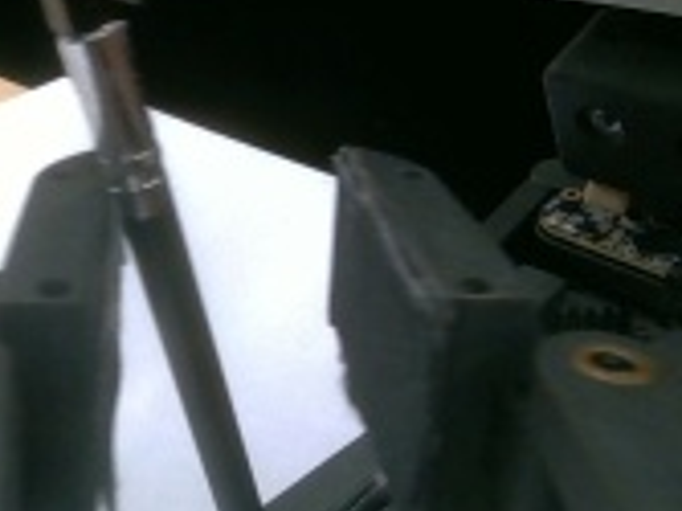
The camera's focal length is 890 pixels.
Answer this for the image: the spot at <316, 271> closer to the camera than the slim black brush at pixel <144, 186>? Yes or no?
no
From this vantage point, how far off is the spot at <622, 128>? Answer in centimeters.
17.4 cm
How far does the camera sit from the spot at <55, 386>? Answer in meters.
0.071 m
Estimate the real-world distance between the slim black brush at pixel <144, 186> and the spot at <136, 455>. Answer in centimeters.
26.5 cm
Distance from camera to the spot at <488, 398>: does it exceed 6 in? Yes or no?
no
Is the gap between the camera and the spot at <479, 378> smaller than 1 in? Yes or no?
no
